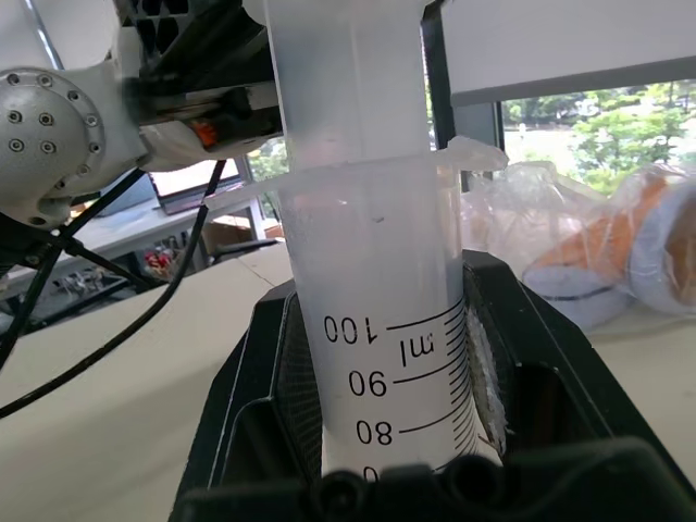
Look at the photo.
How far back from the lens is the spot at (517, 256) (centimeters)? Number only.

37.7

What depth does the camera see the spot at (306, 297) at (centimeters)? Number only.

7.8

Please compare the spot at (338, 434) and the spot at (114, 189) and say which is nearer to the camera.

spot at (338, 434)

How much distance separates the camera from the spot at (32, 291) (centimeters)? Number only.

23.9

